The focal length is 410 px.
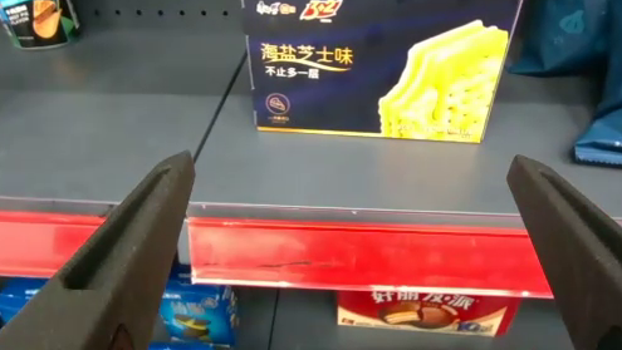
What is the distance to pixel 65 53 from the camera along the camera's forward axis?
0.432 metres

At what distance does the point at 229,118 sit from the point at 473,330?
20.31 inches

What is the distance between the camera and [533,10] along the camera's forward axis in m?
0.462

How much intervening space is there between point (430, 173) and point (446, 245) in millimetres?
61

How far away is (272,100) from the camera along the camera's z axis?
0.313 meters

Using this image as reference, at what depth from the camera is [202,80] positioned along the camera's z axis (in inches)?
15.30

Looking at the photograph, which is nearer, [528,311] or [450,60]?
[450,60]

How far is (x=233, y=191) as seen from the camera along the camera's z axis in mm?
263

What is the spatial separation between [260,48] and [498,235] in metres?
0.197

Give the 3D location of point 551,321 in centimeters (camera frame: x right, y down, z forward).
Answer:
(38.4, 23.6, 63.6)

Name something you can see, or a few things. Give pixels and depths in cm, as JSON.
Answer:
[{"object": "dark navy cardboard biscuit box", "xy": [383, 55], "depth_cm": 28.7}]

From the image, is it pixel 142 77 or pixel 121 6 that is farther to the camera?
pixel 121 6

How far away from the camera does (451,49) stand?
283 mm

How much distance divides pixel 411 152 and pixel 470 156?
43 millimetres

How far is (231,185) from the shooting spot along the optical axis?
26.8cm

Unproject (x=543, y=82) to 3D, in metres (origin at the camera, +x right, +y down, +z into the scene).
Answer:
(0.229, -0.092, 0.395)

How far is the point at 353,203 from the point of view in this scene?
255 millimetres

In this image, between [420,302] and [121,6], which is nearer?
[121,6]
